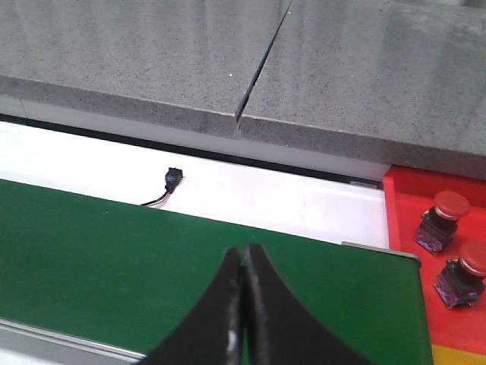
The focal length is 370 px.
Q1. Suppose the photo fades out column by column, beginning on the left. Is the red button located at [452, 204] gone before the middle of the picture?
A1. no

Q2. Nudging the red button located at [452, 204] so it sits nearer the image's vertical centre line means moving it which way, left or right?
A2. left

